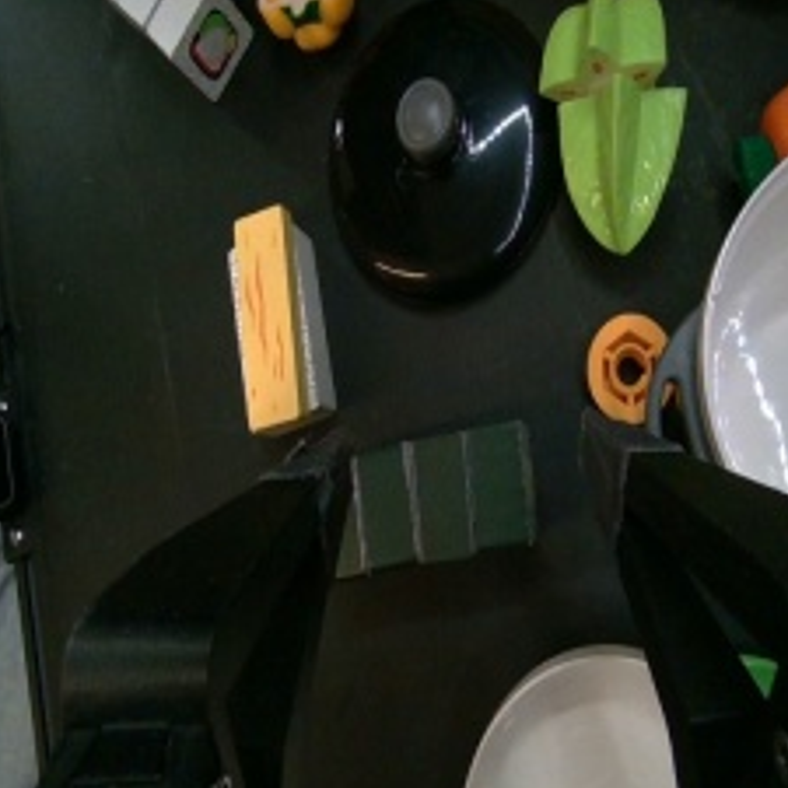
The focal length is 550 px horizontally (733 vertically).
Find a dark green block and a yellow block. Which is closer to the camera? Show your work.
Dark green block: pixel (443, 527), depth: about 21.7 cm
Yellow block: pixel (267, 299), depth: about 25.5 cm
Comparison: 21.7 < 25.5
Closer to the camera: dark green block
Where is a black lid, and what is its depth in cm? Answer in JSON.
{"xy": [446, 152], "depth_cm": 24.8}
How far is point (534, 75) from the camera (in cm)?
25.5
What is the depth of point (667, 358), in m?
0.192
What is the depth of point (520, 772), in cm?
22.6
